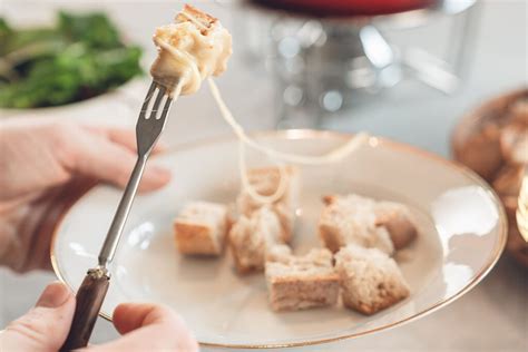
Question: Ignore everything else; how wide is the metal fork shank seen at [121, 213]? Roughly is fine.
Answer: ~5 millimeters

Question: Length of the metal fork shank seen at [121, 213]? Roughly is fine.
Answer: ~47 millimeters

Question: width of the bread cube seen at [301, 280]? Roughly is fine.
Answer: ~33 millimeters

Question: How far into the scene is the metal fork shank seen at [121, 213], counting from the camera? Roughly is fine.
Answer: ~438 millimeters

